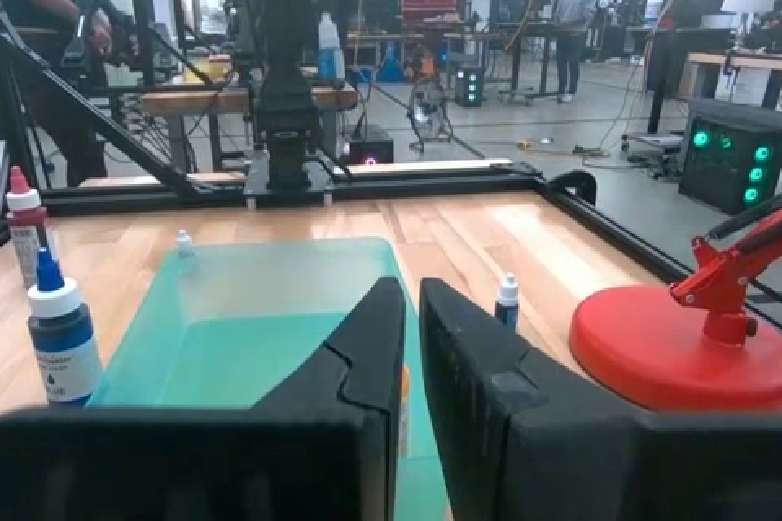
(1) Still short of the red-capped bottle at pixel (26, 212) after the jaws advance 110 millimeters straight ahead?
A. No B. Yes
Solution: B
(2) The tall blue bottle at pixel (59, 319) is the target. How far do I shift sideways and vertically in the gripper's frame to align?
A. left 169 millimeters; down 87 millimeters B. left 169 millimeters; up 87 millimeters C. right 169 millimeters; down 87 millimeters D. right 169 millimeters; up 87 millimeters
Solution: A
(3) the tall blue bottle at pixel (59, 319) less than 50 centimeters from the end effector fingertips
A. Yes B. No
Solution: A
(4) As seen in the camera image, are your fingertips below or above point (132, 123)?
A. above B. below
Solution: B
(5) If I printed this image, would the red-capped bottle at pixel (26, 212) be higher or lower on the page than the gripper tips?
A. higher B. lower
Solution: A
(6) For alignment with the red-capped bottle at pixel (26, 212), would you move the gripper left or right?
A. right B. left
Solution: B
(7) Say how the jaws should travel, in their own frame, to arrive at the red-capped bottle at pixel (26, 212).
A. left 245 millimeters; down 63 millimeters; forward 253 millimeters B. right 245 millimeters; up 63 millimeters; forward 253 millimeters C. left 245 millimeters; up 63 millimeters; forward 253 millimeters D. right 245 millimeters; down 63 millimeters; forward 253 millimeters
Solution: A
